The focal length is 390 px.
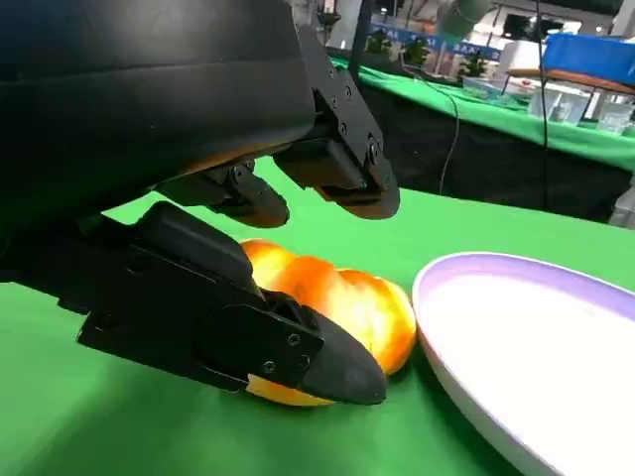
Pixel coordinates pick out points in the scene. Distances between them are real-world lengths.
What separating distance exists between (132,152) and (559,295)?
0.946ft

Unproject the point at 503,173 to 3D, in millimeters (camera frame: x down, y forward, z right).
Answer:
(-140, 815, 378)

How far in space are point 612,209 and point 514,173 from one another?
0.226 meters

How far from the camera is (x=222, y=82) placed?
0.067m

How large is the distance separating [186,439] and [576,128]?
0.888 m

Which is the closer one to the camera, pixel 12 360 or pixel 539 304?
pixel 12 360

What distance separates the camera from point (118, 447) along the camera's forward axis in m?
0.130

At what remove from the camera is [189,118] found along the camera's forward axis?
2.46 inches

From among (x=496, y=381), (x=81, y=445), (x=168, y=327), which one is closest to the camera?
(x=168, y=327)

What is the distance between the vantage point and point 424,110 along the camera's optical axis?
0.780 metres

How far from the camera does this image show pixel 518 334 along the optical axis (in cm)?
22.8

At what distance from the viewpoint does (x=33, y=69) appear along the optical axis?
50 millimetres

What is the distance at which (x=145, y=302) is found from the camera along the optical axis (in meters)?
0.080

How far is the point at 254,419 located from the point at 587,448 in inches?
5.39

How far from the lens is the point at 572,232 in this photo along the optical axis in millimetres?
436

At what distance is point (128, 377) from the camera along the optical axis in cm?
15.7

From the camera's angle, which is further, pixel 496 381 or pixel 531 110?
pixel 531 110

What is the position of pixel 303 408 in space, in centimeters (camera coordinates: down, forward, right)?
(6.9, 15.8, -0.8)

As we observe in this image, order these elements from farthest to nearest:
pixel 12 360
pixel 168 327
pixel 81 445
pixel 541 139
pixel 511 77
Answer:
1. pixel 511 77
2. pixel 541 139
3. pixel 12 360
4. pixel 81 445
5. pixel 168 327

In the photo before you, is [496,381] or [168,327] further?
[496,381]

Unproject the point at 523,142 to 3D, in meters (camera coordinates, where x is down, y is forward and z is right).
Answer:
(-0.198, 0.786, 0.405)

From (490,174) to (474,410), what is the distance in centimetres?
76.7

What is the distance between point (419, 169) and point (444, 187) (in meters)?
0.070
